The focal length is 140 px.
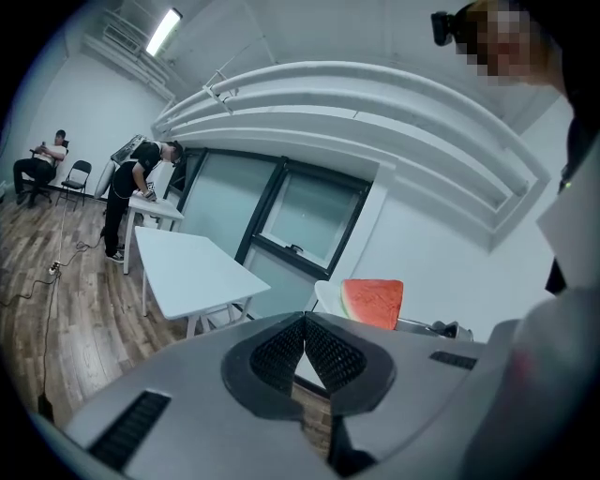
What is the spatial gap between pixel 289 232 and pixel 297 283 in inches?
19.24

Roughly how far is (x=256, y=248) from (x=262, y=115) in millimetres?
1348

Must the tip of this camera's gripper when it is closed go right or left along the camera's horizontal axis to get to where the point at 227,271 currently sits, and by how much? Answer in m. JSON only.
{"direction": "left", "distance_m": 0.451}

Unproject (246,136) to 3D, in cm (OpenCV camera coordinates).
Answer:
(-57.5, -109.3, 121.2)

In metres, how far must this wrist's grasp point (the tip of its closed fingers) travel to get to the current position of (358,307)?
0.071

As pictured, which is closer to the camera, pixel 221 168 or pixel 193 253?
pixel 193 253

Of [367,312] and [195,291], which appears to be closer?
[367,312]

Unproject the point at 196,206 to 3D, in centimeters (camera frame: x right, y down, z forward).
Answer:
(-159.7, -52.9, 182.6)

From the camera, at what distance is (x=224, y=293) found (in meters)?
0.566

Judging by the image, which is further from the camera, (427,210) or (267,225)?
(267,225)

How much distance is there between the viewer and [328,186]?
1260 mm

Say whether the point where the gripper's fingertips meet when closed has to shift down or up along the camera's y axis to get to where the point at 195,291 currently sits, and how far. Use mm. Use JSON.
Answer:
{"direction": "down", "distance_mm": 149}

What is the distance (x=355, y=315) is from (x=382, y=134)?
1201mm

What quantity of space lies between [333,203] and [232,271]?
0.982 meters

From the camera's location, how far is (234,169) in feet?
5.373

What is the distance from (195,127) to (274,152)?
1635 mm

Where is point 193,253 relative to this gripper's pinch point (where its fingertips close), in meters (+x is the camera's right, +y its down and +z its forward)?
(-0.680, 0.022, 0.643)

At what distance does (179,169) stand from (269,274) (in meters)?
2.869

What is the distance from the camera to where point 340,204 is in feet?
3.997

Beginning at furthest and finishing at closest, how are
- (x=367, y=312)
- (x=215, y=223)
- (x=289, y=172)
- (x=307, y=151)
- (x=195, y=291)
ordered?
(x=215, y=223)
(x=289, y=172)
(x=307, y=151)
(x=195, y=291)
(x=367, y=312)

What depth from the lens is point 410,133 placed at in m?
0.674

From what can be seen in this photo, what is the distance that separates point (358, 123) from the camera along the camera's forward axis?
80.2 cm

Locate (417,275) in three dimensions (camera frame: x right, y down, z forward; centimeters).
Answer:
(75.7, 22.0, 75.7)

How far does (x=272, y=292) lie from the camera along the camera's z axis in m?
1.365

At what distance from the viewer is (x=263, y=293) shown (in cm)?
139.4

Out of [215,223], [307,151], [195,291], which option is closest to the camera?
[195,291]

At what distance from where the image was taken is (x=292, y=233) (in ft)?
4.390
